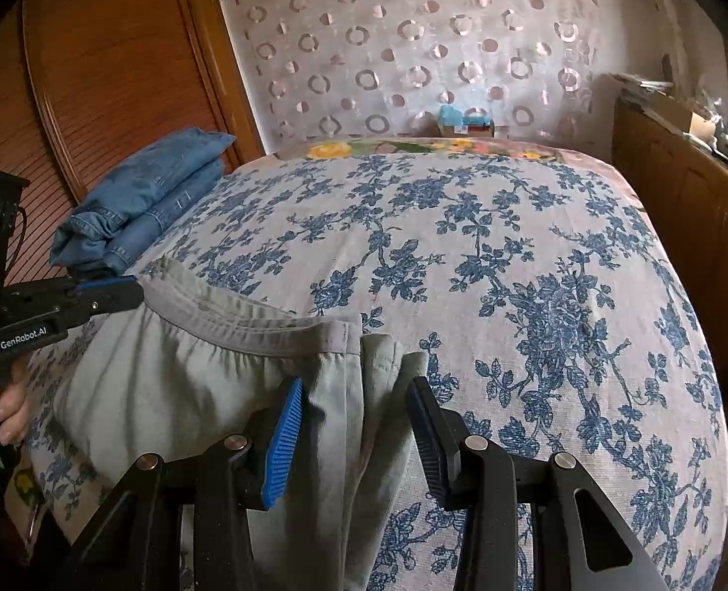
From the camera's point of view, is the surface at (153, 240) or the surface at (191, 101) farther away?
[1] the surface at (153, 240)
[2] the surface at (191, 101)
[2] the surface at (191, 101)
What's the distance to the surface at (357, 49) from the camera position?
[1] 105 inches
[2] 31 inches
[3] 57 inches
[3] 57 inches
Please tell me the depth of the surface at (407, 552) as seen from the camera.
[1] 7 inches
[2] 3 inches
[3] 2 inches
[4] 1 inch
[2] 3 inches
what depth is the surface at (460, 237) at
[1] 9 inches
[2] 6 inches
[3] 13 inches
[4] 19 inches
[1] 9 inches
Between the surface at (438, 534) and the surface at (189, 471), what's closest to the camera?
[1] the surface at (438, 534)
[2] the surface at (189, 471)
[2] the surface at (189, 471)
